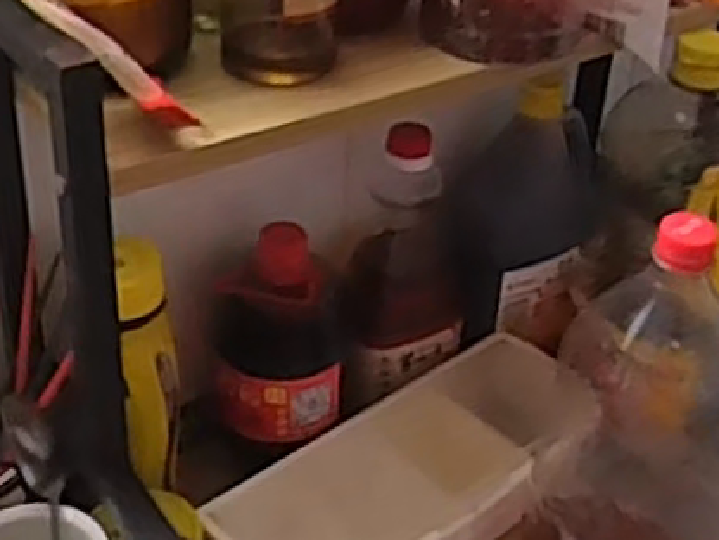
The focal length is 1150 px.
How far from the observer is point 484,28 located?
632mm

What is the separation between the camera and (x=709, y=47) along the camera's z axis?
73.0 cm

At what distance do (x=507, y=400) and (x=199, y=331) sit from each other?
244 mm

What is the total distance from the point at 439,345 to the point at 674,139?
23.1 centimetres

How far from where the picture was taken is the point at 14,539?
25.34 inches

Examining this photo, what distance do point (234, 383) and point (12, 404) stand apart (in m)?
0.162

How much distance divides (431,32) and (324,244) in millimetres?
223

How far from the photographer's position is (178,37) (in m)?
0.611

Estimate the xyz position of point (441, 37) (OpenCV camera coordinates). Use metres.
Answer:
(0.047, -0.132, 0.644)

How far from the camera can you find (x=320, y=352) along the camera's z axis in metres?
0.766

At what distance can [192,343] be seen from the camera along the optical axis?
2.711 ft

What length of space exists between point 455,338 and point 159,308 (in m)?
0.263

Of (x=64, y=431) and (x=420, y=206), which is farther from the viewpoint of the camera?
(x=420, y=206)

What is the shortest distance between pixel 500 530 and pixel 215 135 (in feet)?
1.235

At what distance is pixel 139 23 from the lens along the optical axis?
0.575m

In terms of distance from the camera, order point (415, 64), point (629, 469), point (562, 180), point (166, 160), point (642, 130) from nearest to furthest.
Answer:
1. point (166, 160)
2. point (415, 64)
3. point (629, 469)
4. point (642, 130)
5. point (562, 180)

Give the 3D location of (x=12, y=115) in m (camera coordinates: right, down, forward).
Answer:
(-0.188, -0.084, 0.618)

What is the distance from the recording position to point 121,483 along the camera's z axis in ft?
2.036

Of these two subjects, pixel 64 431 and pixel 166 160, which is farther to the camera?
pixel 64 431

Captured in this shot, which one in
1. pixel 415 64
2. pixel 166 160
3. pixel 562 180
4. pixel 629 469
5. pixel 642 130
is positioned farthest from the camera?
pixel 562 180

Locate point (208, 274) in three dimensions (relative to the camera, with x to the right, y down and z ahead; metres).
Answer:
(-0.108, 0.003, 0.821)

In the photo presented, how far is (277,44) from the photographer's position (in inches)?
24.06

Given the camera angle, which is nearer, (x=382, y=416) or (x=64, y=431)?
(x=64, y=431)
